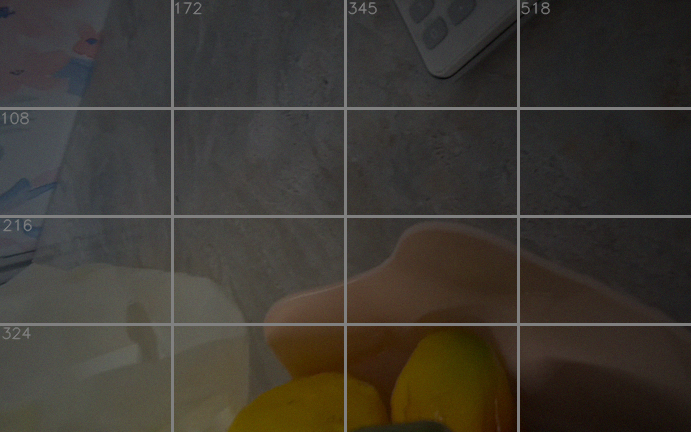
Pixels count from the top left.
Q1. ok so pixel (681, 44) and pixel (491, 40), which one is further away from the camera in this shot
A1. Pixel (491, 40).

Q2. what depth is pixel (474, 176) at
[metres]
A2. 0.208 m.

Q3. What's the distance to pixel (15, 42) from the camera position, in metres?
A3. 0.444 m.

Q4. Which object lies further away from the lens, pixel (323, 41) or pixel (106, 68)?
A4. Pixel (106, 68).

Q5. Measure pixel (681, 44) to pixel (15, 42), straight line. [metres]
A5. 0.488 m.

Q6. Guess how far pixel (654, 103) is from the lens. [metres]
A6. 0.155 m.

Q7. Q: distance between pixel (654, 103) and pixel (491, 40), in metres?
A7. 0.059 m.

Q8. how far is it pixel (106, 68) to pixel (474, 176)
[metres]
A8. 0.357 m.

